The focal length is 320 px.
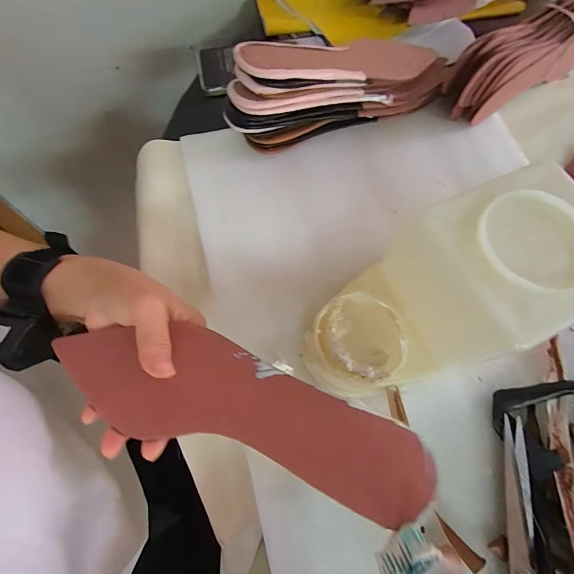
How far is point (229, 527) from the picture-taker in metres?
0.230

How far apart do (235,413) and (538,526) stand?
226mm

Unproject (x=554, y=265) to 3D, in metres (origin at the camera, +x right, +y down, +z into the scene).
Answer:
(0.155, -0.013, 0.182)

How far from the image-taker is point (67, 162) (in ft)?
1.939

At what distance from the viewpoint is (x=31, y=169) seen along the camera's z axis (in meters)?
0.584

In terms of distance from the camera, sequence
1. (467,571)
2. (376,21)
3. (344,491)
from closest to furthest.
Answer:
(344,491) < (467,571) < (376,21)

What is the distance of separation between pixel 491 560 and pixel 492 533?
0.60 inches

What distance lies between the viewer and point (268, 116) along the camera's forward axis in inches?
11.85

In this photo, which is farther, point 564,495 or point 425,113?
point 425,113

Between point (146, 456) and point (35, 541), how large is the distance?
3.08 inches

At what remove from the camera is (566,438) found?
245mm

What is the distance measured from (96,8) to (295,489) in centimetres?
61.4

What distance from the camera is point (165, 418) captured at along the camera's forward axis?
0.196m

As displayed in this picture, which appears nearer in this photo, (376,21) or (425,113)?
(425,113)

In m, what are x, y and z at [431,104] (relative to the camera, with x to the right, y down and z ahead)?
(0.169, -0.213, 0.369)

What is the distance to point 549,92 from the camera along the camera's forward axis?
1.333 ft

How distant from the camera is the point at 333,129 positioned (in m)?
0.345

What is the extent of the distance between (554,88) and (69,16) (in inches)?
25.30

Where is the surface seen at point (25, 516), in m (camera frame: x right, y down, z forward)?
(-0.149, 0.131, 0.180)

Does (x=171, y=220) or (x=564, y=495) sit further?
(x=171, y=220)

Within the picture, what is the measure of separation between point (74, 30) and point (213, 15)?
0.640 ft

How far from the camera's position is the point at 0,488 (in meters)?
0.174

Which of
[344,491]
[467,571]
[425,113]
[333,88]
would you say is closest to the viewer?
[344,491]
